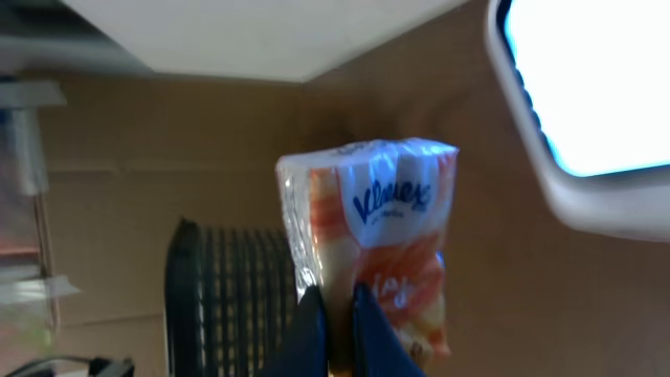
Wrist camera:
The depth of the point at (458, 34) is 29.3 centimetres.
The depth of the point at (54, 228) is 80.4 centimetres.
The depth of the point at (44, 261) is 81.0 centimetres.
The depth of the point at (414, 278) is 10.5 centimetres.
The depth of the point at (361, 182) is 8.4 centimetres.
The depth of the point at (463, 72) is 28.9 centimetres.
